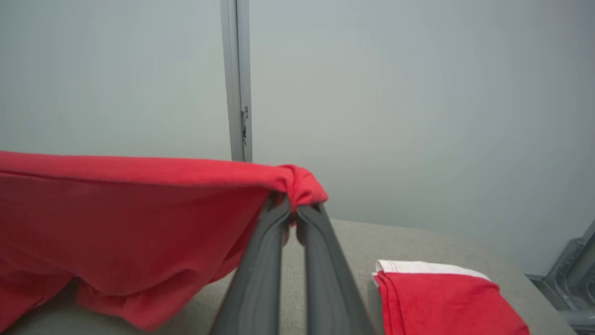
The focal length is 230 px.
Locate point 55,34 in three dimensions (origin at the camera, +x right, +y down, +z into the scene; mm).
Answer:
(-702, -380, 614)

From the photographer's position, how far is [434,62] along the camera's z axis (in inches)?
20.04

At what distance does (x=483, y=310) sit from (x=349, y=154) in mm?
444

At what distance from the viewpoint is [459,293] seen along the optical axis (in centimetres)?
23.2

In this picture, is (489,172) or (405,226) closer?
(489,172)

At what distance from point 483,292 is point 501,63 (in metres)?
0.506

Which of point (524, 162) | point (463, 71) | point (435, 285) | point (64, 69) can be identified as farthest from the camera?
point (64, 69)

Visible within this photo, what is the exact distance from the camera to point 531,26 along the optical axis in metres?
0.450

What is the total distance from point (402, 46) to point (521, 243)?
0.675 meters

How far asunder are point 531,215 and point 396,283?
26.44 inches

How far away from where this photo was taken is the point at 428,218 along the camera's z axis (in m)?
0.668

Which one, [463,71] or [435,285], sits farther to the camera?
[463,71]

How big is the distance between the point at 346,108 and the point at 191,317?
1.701 feet

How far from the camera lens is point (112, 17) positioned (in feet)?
1.884

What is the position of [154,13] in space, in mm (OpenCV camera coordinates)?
(-360, -383, 557)

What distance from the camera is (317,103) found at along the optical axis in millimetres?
587

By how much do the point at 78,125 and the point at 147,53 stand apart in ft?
1.269

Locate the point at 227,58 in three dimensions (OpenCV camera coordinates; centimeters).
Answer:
(-17.7, -27.2, 57.6)

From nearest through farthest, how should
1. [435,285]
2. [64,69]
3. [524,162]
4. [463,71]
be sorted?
1. [435,285]
2. [463,71]
3. [524,162]
4. [64,69]

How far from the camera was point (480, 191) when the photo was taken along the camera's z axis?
61.0 centimetres

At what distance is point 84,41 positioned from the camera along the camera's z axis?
24.08 inches

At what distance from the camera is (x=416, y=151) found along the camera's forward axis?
0.596m

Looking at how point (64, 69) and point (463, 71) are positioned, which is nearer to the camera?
point (463, 71)
